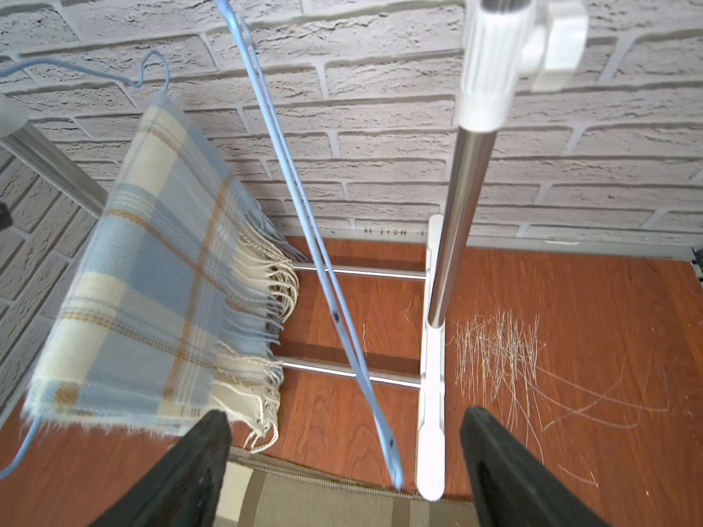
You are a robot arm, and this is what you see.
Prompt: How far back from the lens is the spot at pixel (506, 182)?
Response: around 0.454 m

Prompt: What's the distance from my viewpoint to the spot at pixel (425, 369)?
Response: around 0.423 m

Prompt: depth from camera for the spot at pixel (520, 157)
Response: around 0.417 m

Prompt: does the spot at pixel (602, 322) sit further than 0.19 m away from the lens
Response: yep

